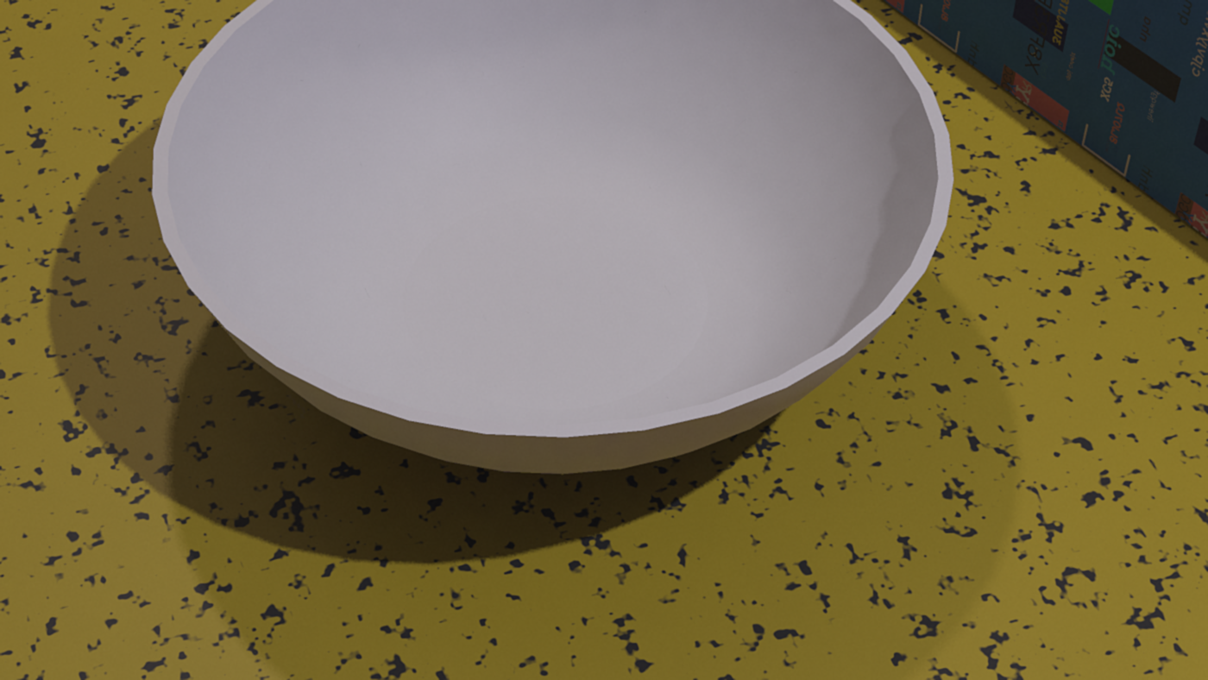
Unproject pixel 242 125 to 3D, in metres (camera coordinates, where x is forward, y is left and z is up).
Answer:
(0.462, 0.078, 0.046)

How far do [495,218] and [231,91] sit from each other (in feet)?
0.217

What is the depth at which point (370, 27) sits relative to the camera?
48.6cm

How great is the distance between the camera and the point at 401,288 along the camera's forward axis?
46.9cm

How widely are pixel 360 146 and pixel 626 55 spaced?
66 mm

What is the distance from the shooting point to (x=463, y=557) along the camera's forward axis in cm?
42.2

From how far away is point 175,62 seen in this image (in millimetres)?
530

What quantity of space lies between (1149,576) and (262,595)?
17.3 cm

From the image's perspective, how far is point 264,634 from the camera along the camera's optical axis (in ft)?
1.338

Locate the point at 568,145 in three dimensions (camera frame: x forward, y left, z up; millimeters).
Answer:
(498, 8, 45)

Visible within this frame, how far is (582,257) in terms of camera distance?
476mm

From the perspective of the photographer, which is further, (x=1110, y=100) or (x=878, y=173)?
(x=1110, y=100)

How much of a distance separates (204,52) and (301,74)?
27mm

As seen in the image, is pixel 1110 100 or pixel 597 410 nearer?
pixel 597 410

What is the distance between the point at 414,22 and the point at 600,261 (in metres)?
0.071

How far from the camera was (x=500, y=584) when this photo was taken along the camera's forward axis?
417 millimetres

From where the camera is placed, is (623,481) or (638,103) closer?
(623,481)

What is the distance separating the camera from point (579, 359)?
45.4 cm

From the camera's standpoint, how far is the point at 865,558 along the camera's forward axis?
1.386 ft

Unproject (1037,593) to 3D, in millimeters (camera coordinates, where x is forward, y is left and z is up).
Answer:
(417, -84, -49)

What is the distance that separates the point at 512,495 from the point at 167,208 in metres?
0.089
